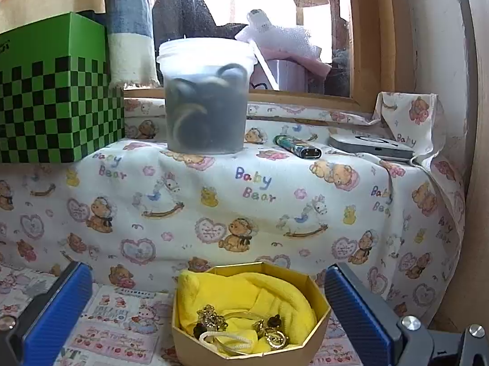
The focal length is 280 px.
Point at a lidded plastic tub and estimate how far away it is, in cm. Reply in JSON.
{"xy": [207, 97], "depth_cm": 23.1}
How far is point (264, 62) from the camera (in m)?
0.390
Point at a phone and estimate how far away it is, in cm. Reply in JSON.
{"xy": [369, 147], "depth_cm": 25.2}
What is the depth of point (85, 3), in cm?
28.1
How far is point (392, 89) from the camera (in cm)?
30.6
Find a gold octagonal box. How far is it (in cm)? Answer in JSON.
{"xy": [247, 362], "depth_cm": 14.3}
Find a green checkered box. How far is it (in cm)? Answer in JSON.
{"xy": [36, 106], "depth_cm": 20.0}
